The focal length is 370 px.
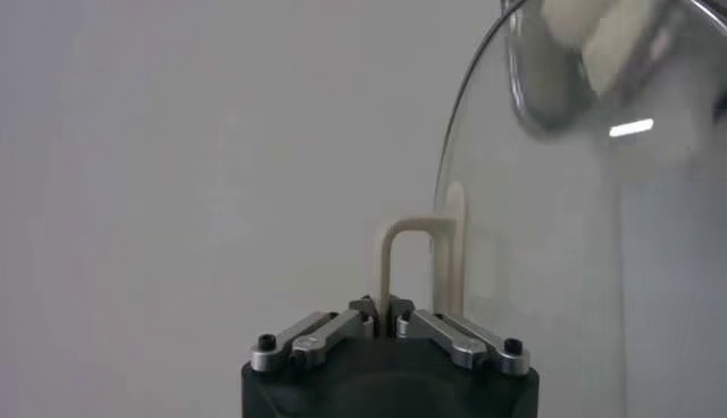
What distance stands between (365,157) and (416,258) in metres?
0.178

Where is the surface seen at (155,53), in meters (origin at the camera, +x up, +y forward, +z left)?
(0.275, 0.652, 0.370)

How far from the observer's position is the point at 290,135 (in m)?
0.614

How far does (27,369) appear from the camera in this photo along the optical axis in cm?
65.9

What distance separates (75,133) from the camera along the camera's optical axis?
67.3cm

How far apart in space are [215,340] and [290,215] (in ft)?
0.796

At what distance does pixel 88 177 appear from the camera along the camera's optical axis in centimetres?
66.6

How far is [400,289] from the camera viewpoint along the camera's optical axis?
588 millimetres

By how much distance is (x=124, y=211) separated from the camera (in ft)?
2.122

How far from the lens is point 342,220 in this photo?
23.28 inches

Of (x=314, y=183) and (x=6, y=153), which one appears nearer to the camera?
(x=314, y=183)

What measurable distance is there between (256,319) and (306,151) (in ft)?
0.928

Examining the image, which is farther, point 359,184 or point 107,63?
point 107,63

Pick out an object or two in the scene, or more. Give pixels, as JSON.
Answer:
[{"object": "glass", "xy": [545, 227]}]

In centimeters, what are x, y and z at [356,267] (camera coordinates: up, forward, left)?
(-8.8, 58.3, 1.4)

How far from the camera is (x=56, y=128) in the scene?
0.679m

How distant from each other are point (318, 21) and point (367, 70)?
0.407 feet
